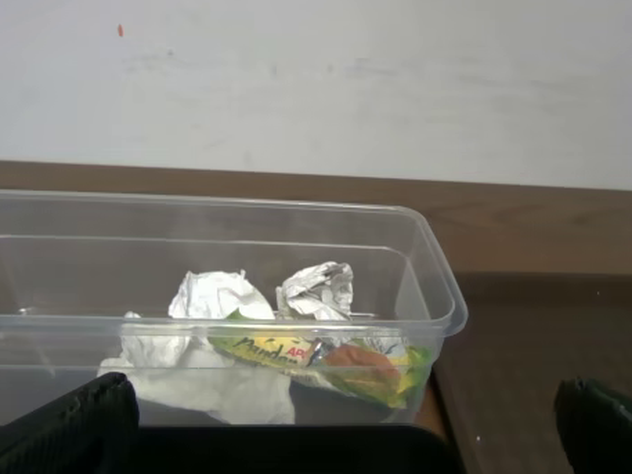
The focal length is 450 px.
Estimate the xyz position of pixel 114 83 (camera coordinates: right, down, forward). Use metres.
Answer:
(-0.241, -0.184, 0.554)

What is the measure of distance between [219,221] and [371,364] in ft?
0.501

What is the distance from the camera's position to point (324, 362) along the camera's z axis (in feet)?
0.785

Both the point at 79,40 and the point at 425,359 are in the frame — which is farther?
the point at 79,40

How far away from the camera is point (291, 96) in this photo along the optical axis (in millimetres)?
566

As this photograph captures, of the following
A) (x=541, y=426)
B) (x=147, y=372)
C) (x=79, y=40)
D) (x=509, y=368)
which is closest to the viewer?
(x=147, y=372)

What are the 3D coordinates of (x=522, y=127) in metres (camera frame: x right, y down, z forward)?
(0.279, -0.148, 0.589)

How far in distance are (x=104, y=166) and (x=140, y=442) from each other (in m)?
0.459

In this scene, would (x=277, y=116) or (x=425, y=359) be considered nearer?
(x=425, y=359)

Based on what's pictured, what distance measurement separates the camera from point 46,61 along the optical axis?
54.1cm

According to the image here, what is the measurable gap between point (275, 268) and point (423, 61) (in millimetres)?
357

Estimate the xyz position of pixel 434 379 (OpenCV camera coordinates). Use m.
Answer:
(0.084, 0.101, 0.310)

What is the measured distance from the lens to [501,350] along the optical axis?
0.336 meters

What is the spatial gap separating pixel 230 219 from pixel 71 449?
25.6 cm

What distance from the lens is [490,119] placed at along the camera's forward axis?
58.3 cm

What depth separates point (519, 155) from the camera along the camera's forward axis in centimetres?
60.9

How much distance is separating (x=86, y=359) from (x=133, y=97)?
424 mm

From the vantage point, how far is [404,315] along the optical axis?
31.8 cm

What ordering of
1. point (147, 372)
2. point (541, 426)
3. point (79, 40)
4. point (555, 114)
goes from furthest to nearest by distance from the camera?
1. point (555, 114)
2. point (79, 40)
3. point (541, 426)
4. point (147, 372)

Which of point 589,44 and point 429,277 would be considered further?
point 589,44

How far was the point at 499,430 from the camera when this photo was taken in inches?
10.83

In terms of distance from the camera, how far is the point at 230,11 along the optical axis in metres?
0.518

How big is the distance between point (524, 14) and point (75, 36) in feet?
1.726
